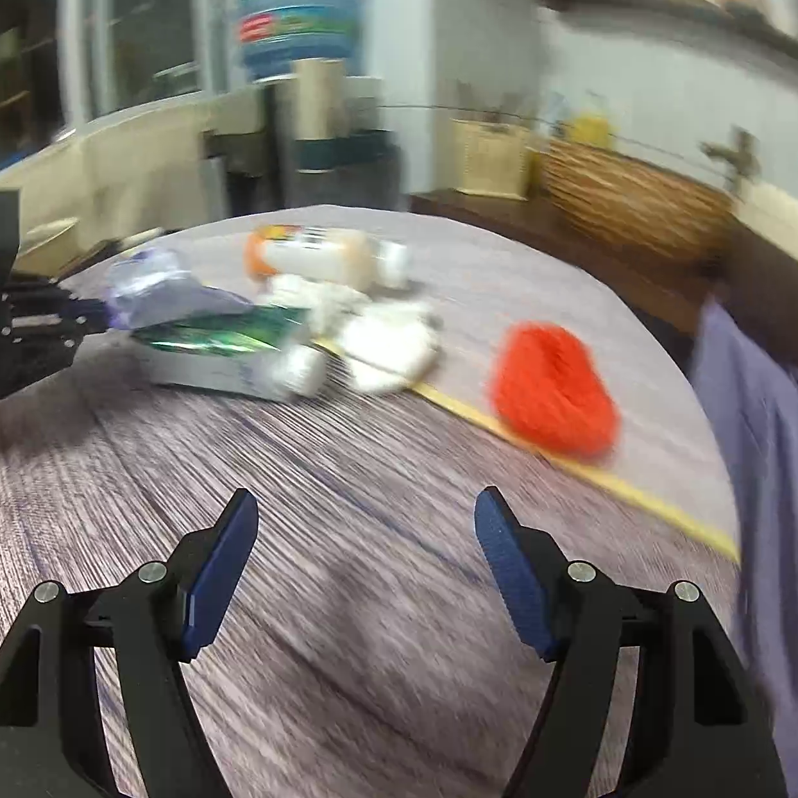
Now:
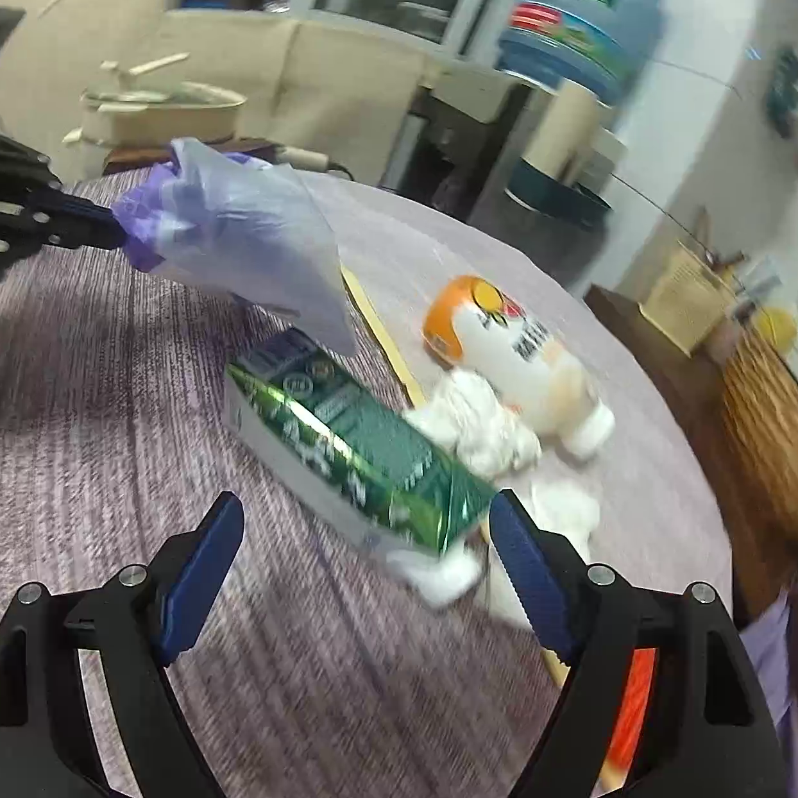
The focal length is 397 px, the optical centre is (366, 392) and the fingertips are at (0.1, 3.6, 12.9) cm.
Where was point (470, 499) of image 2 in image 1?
[287, 317]
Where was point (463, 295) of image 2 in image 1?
[259, 239]
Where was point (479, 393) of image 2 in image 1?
[292, 281]
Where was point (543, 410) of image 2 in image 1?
[345, 270]
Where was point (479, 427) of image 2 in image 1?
[301, 298]
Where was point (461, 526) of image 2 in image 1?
[287, 329]
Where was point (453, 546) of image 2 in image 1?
[287, 341]
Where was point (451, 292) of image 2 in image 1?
[251, 242]
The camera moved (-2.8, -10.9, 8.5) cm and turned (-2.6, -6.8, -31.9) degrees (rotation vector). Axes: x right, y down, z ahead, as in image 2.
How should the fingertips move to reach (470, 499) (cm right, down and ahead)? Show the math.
In image 1: (287, 317)
Lens distortion: small
Without the rotation = (287, 317) rotated by (2.6, 6.8, 31.9) degrees = (388, 282)
Shift in y = 282 - 499 = -217 px
Pixels from centre = 282 - 392 = -110 px
Depth = (focal length * move down - pixels from centre * move ahead) / shift = (397 * (-10.9) - (-110) * 8.5) / (-217) = (-4327.3 - (-935)) / (-217) = -3392.3 / (-217) = 15.6 cm
Right of the camera ~ 4.3 cm
Down from the camera ~ 4.4 cm
From the fingertips = (right, down, depth) - fingertips = (4.3, 4.4, 15.6) - (0.1, 3.6, 12.9) = (4.2, 0.8, 2.7) cm
Between the fingers? no
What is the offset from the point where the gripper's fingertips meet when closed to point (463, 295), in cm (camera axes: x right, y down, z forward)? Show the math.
In image 1: (259, 239)
Lens distortion: too large to triangulate
Depth by eye ~ 23.6 cm
Right of the camera ~ 6.0 cm
Down from the camera ~ -6.1 cm
From the fingertips = (right, down, depth) - fingertips = (6.0, -6.1, 23.6) - (0.1, 3.6, 12.9) = (5.9, -9.7, 10.7) cm
Between the fingers? no
